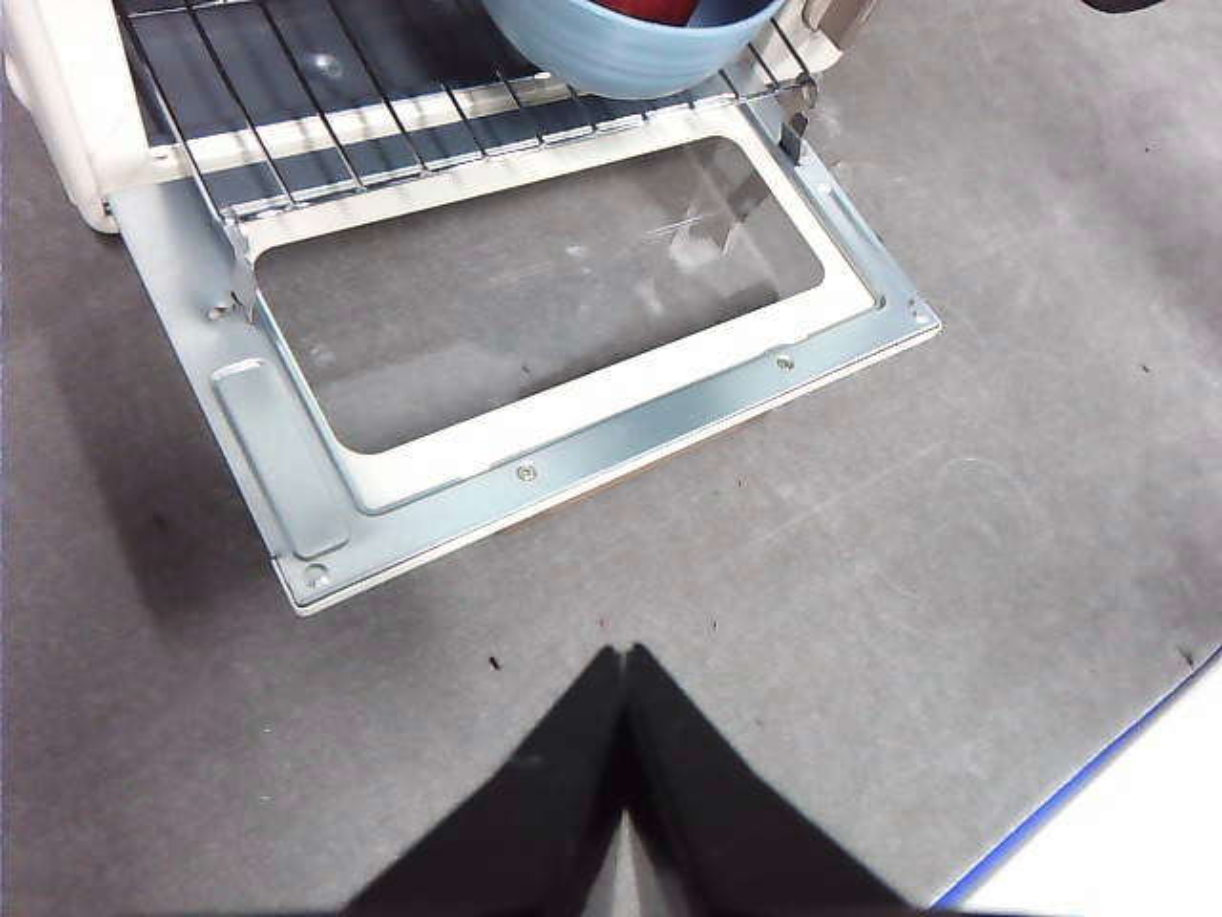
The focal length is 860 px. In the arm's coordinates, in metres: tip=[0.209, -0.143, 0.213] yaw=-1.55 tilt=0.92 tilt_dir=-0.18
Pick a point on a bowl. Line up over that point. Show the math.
Bowl: pixel (604, 52)
Spot straight below the gripper: (482, 845)
Error right in the picture ≈ 0.012 m
Error up in the picture ≈ 0.258 m
Picture right, in the arm's axes = (cos(yaw), sin(yaw)) = (cos(-1.55), sin(-1.55)) = (0.021, -1.000)
Picture up, in the arm's axes = (-sin(yaw), cos(yaw)) = (1.000, 0.021)
Move = error right × picture right + error up × picture up = 0.012 × (0.021, -1.000) + 0.258 × (1.000, 0.021) = (0.258, -0.007) m
New position = tip + move = (0.209, -0.143) + (0.258, -0.007) = (0.467, -0.150) m
Distance to move = √(0.258² + (-0.007)²) = 0.258 m
Already lined up (within 0.02 m)? 0.258 ≥ 0.02, so no
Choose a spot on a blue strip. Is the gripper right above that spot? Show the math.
Blue strip: pixel (974, 877)
Spot straight below the gripper: (482, 845)
Error right in the picture ≈ 0.190 m
Error up in the picture ≈ -0.006 m
Picture right, in the arm's axes = (cos(yaw), sin(yaw)) = (cos(-1.55), sin(-1.55)) = (0.021, -1.000)
Picture up, in the arm's axes = (-sin(yaw), cos(yaw)) = (1.000, 0.021)
Move = error right × picture right + error up × picture up = 0.190 × (0.021, -1.000) + (-0.006) × (1.000, 0.021) = (-0.002, -0.190) m
New position = tip + move = (0.209, -0.143) + (-0.002, -0.190) = (0.207, -0.333) m
Distance to move = √((-0.002)² + (-0.190)²) = 0.190 m
Lined up (within 0.02 m)? 0.190 ≥ 0.02, so no
